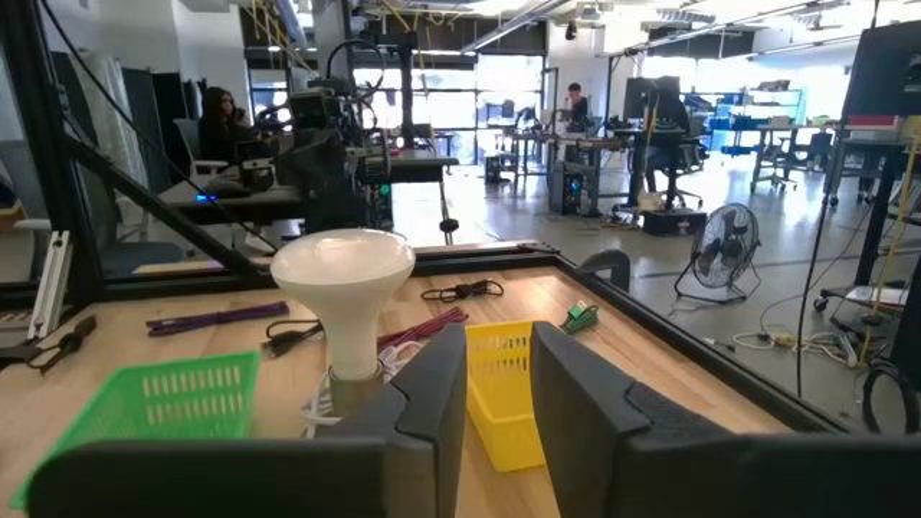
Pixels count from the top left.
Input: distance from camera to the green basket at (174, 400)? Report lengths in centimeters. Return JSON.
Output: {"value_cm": 39}
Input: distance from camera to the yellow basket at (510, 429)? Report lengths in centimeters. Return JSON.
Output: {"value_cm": 33}
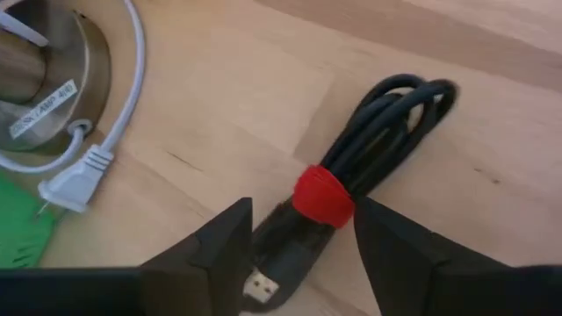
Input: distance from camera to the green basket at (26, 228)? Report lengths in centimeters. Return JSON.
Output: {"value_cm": 15}
